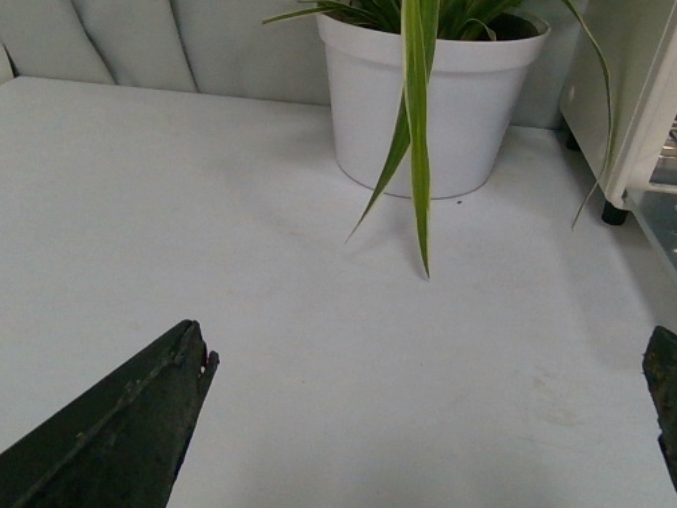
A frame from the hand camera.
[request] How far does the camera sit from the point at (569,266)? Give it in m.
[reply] approx. 0.364 meters
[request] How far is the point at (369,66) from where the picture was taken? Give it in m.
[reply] approx. 0.368 meters
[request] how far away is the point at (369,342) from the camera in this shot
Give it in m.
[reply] approx. 0.299 meters
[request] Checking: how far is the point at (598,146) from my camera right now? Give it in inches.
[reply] approx. 16.0 inches
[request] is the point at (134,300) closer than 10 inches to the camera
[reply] no
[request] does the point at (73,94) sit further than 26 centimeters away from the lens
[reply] yes
